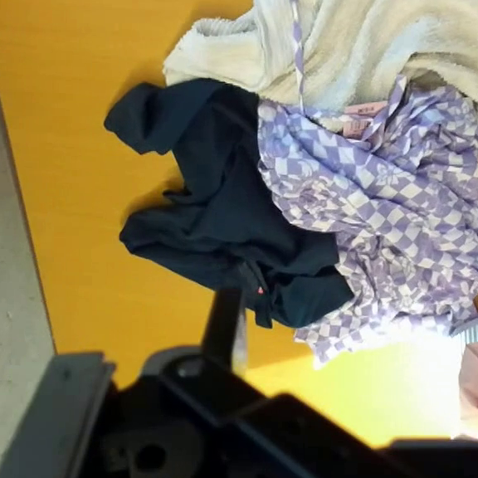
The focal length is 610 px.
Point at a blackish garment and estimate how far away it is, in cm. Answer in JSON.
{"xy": [217, 236], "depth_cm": 64.2}
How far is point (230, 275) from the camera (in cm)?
70.0
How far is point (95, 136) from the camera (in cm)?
66.1
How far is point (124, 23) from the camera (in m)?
0.588
